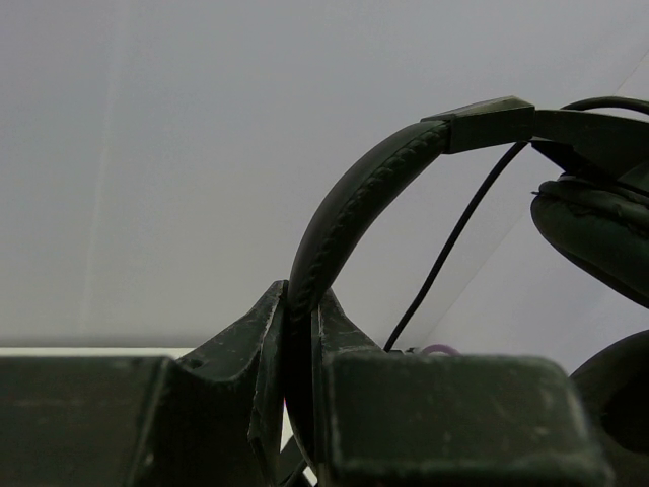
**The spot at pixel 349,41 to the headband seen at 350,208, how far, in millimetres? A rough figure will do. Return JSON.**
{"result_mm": 518}

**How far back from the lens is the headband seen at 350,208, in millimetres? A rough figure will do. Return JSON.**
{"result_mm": 109}

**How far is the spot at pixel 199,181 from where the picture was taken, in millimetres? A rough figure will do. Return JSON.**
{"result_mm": 603}

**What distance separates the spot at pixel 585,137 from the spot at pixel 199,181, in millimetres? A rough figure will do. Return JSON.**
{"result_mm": 555}

